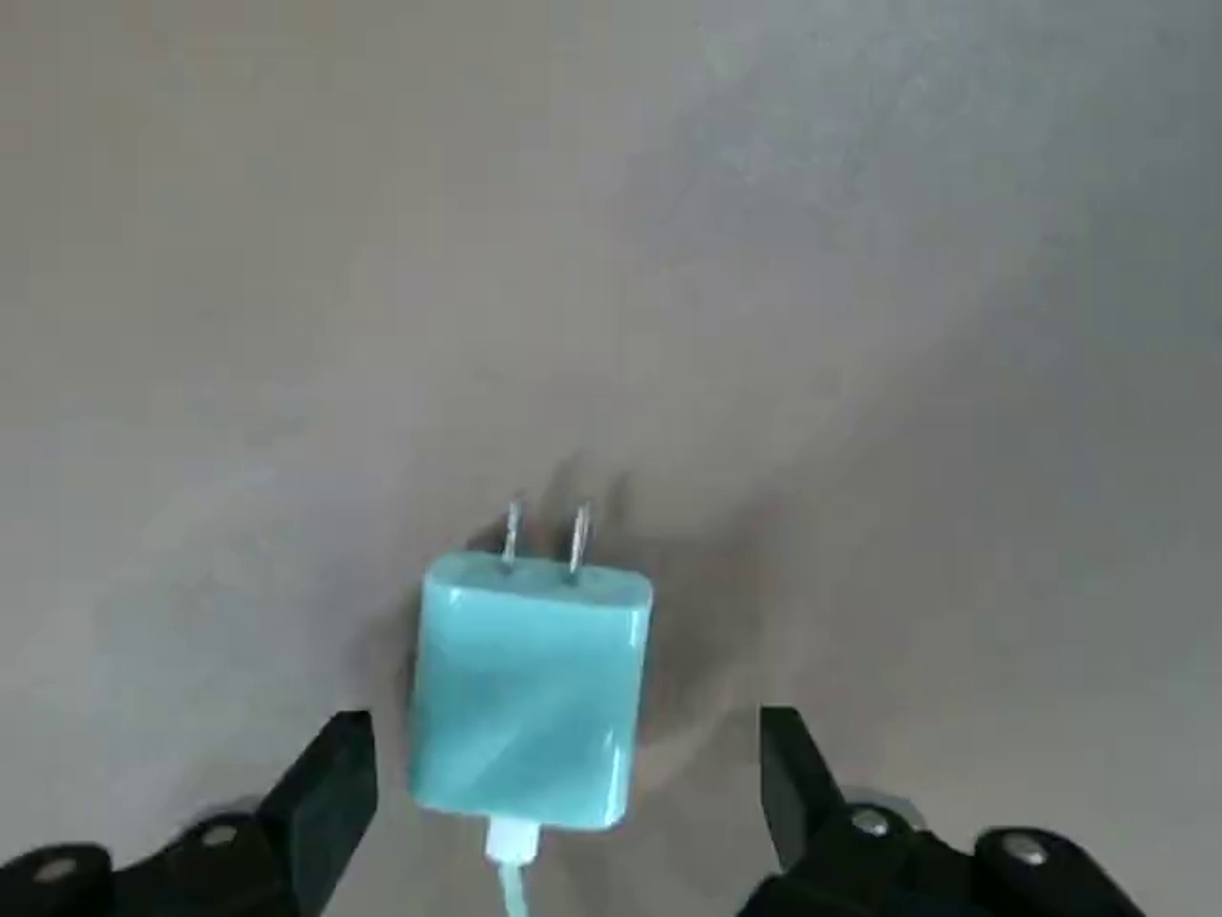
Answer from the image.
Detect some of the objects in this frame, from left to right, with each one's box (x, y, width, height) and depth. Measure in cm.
- light blue charger: [409, 504, 244, 361]; 12.9 cm
- charging cable: [485, 818, 55, 99]; 14.1 cm

